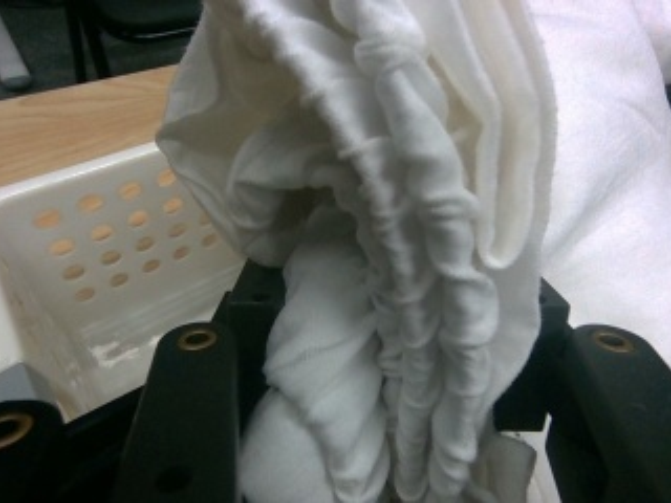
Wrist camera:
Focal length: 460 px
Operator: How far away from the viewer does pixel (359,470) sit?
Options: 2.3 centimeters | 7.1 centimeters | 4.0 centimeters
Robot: 7.1 centimeters
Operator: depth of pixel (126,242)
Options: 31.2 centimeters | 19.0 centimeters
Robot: 19.0 centimeters
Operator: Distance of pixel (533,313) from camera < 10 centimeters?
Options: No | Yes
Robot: Yes
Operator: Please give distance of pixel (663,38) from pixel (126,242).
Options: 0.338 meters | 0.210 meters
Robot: 0.210 meters
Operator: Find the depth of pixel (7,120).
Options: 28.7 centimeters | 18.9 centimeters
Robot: 28.7 centimeters
